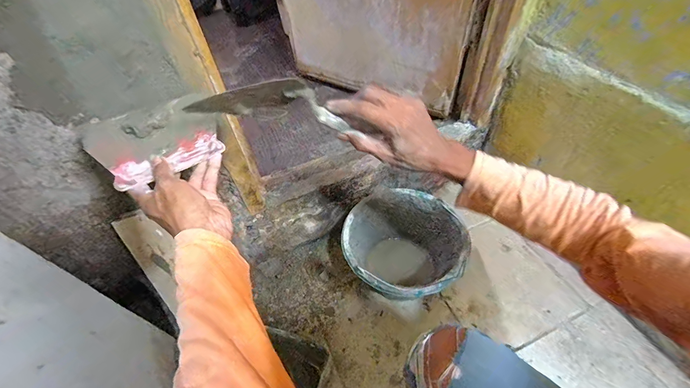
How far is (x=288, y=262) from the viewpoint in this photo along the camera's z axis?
2.772 feet

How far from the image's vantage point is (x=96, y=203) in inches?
22.10

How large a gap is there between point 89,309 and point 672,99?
3.271 ft

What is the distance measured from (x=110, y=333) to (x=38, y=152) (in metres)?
0.298

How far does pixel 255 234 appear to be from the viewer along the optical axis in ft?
2.525

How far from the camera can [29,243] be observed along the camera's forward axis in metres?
0.553

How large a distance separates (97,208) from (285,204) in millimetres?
369

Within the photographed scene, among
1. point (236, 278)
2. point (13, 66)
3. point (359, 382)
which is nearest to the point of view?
point (236, 278)

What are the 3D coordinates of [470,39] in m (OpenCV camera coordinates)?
(0.312, -0.382, 0.745)

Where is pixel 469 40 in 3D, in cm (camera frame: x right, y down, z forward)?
(30.9, -38.2, 74.9)

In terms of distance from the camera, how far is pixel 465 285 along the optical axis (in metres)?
0.769

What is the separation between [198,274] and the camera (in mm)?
301

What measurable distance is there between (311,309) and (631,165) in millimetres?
748

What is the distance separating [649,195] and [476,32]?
495 millimetres

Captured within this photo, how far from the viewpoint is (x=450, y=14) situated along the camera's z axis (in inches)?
28.71

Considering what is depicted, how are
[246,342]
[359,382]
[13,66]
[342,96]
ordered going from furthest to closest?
[342,96] > [359,382] > [13,66] > [246,342]

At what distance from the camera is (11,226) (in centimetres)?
51.9

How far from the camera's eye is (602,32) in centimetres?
56.0

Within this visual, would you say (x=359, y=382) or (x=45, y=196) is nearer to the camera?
(x=45, y=196)

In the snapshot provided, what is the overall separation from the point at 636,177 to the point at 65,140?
99.6cm

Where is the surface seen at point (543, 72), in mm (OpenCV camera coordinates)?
(447, -273, 675)

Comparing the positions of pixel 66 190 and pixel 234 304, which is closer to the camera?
pixel 234 304

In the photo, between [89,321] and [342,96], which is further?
[342,96]
